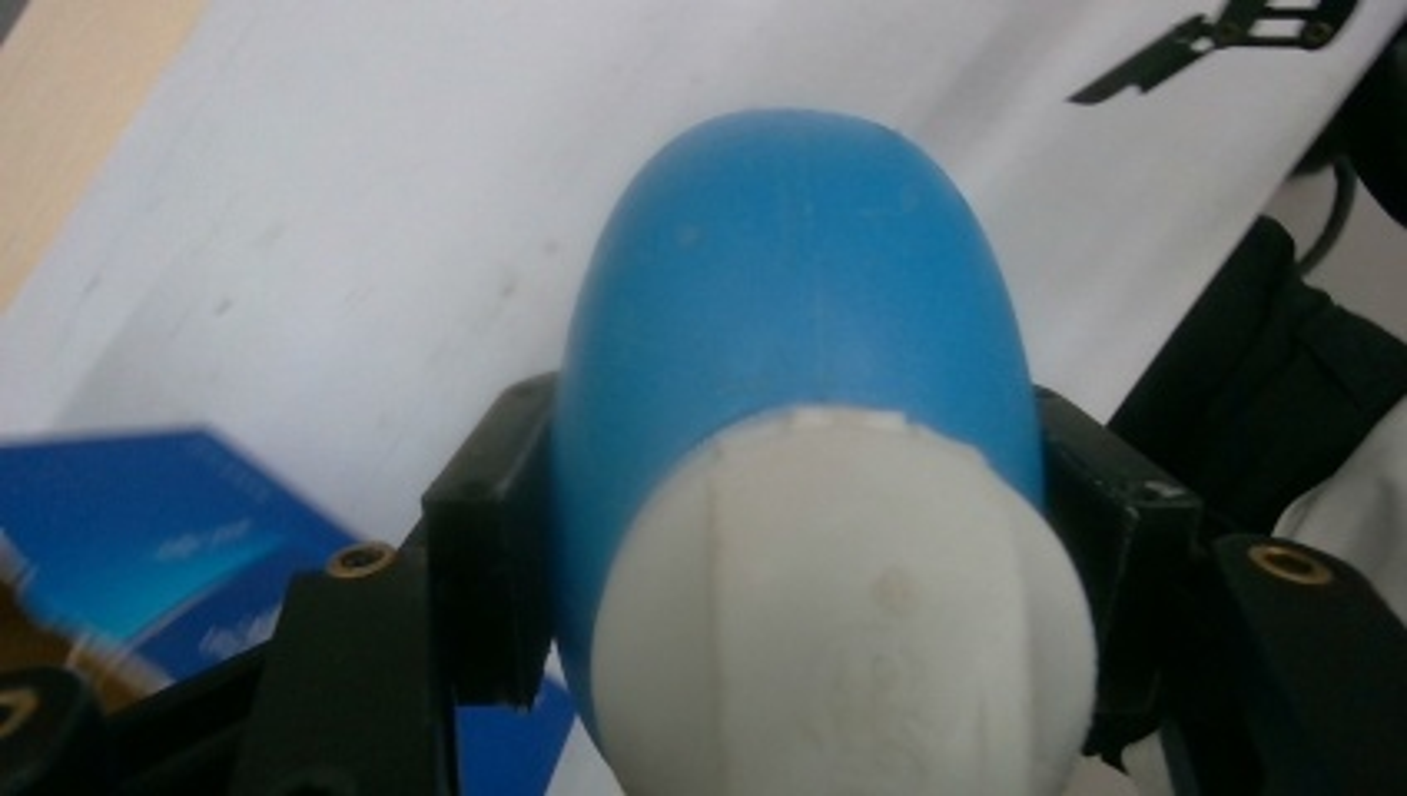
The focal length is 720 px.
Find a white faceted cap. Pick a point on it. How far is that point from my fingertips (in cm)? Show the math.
Where the fingertips would meet: at (765, 446), depth: about 11.4 cm
White faceted cap: at (841, 651), depth: about 5.1 cm
Forward = object depth - fingertip depth = 5.1 - 11.4 = -6.3 cm
Right of the fingertips: about 0.0 cm
Down from the fingertips: about 1.1 cm
Straight-line distance = sqrt(forward^2 + right^2 + down^2) = sqrt((-6.3)^2 + 0.0^2 + 1.1^2) = 6.4 cm
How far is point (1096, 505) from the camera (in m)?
0.075
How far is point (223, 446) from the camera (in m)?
0.368
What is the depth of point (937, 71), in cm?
36.2
